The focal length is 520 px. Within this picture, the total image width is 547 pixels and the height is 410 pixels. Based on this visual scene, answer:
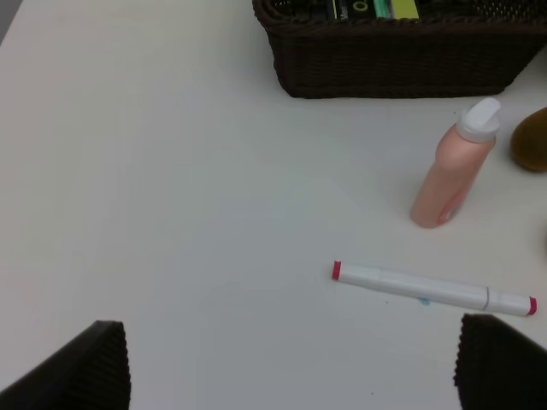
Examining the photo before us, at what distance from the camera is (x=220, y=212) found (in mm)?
466

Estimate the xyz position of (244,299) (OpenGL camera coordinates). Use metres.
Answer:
(-0.027, -0.073, -0.413)

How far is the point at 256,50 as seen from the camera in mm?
612

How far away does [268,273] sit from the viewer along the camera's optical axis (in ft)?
1.40

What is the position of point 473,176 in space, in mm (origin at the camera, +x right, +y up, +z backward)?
(150, 25, -403)

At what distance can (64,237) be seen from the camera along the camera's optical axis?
0.45m

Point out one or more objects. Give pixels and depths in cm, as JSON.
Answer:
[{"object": "bottle", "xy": [452, 166], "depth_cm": 38.7}, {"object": "white pink-tipped marker", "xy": [432, 288], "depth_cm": 41.6}]

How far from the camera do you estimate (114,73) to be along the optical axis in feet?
1.92

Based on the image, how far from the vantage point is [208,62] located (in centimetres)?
59.9

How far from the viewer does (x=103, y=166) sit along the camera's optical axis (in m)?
0.50

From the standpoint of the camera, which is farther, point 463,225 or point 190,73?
point 190,73

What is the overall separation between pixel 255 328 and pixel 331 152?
0.662 feet

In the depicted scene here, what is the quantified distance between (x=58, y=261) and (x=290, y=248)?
19.2 centimetres

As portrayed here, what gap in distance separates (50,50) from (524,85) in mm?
540

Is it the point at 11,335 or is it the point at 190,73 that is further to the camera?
the point at 190,73

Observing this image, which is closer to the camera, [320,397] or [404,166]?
[320,397]

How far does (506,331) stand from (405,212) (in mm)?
372

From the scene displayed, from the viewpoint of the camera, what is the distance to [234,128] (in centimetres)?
53.4
